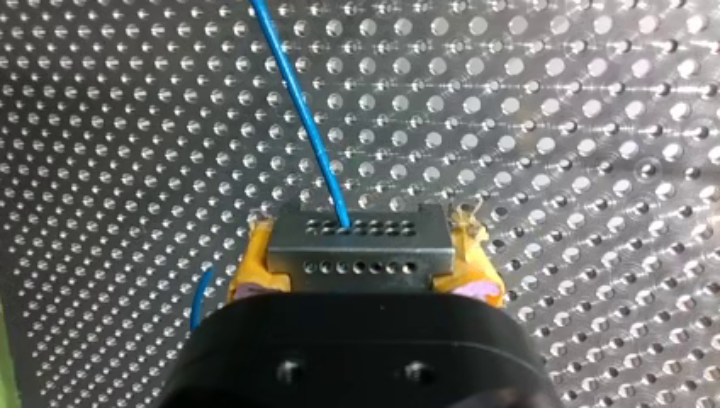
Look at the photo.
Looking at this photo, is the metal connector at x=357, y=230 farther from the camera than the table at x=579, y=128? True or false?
False
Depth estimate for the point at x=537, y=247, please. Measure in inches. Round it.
Approx. 12 in
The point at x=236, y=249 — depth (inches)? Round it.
Approx. 14 in
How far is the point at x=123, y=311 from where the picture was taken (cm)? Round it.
Approx. 41 cm
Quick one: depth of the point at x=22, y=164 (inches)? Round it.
Approx. 16 in
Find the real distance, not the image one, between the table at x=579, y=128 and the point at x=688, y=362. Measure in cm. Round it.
Approx. 15 cm
